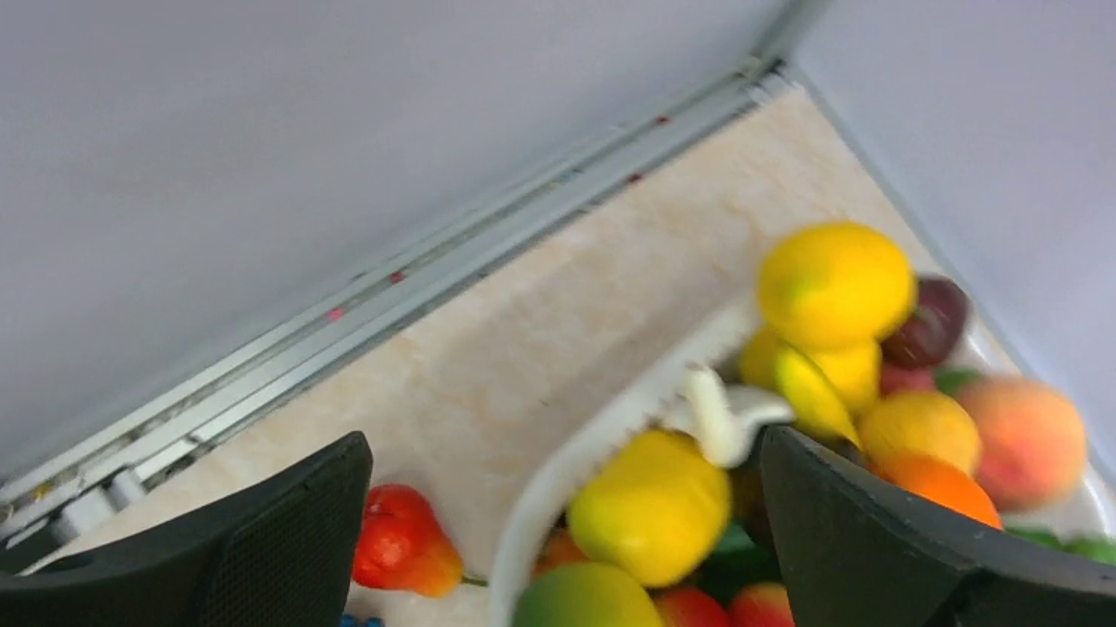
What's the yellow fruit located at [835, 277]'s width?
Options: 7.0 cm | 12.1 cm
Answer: 7.0 cm
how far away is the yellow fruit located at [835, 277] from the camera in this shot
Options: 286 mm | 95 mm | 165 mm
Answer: 286 mm
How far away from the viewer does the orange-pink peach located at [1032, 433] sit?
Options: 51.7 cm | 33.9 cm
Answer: 33.9 cm
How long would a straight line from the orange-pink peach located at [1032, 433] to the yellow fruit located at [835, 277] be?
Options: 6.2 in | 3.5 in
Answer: 6.2 in
